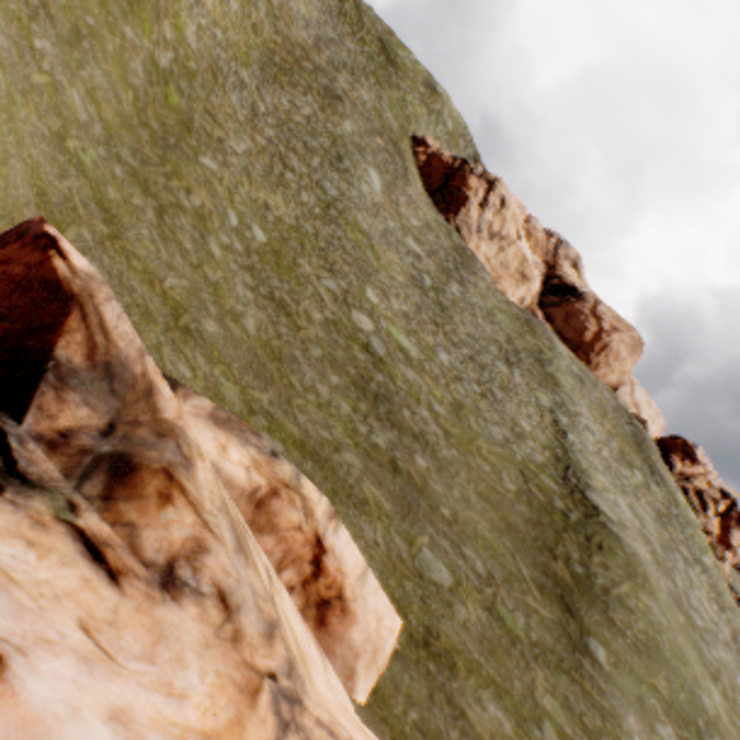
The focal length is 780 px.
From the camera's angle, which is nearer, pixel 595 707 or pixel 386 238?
pixel 595 707

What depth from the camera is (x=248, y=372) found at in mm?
22179

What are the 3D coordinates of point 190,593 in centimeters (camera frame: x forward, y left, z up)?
(912, 216, -258)

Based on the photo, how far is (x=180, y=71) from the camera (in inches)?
1233

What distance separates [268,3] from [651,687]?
46987mm

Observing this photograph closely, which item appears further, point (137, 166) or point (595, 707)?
point (137, 166)

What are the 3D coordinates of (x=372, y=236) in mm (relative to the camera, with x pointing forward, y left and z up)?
(40837, 100, 7187)

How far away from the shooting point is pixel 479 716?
1762 centimetres

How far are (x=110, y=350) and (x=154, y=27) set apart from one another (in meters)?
23.8

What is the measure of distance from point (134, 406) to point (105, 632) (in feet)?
14.6

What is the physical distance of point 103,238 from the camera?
19728 mm

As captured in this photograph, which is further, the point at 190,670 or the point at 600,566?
the point at 600,566

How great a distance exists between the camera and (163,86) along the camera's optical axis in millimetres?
29408

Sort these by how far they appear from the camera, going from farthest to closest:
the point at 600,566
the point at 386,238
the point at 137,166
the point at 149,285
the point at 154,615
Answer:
1. the point at 386,238
2. the point at 600,566
3. the point at 137,166
4. the point at 149,285
5. the point at 154,615

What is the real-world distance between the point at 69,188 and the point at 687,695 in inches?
966

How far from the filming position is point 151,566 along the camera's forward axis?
9.14m

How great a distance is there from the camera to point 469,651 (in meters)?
19.5

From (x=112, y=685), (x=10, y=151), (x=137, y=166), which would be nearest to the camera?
(x=112, y=685)

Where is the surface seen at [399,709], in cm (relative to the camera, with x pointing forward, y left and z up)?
(1590, -43, -653)

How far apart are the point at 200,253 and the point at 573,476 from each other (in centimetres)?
2029

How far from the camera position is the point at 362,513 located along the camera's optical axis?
21047 mm

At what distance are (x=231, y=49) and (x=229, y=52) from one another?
0.88 meters

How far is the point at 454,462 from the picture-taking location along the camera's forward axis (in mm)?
28681
